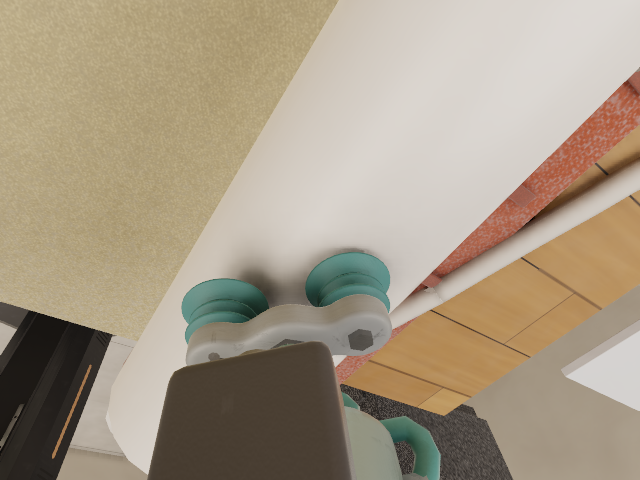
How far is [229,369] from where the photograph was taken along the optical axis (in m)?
0.073

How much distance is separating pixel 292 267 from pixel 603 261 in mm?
535

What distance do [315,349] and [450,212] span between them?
8.6 centimetres

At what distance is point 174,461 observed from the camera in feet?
0.200

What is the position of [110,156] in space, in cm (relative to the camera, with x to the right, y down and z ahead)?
(-18.8, -7.5, 35.1)

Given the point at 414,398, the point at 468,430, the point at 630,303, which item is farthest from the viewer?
the point at 630,303

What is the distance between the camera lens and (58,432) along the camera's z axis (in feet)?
2.599

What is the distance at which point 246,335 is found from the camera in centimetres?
12.8

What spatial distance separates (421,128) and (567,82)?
43mm

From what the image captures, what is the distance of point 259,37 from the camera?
0.306 metres

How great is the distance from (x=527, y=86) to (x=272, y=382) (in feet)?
0.354

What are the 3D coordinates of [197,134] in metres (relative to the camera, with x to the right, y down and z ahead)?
(-0.109, -0.094, 0.348)

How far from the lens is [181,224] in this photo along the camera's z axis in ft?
1.322

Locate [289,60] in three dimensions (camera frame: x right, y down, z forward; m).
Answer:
(-0.025, -0.146, 0.319)

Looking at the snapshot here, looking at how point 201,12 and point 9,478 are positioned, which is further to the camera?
point 9,478

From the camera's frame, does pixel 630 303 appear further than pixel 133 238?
Yes

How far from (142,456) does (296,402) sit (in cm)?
20.8

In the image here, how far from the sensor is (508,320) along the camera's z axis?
576 mm

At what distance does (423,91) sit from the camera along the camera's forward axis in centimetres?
11.8

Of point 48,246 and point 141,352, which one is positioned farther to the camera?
point 48,246

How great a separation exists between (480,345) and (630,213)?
0.881 ft

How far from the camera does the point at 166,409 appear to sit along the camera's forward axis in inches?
2.70

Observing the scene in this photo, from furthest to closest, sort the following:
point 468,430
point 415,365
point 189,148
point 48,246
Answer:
point 468,430
point 415,365
point 48,246
point 189,148
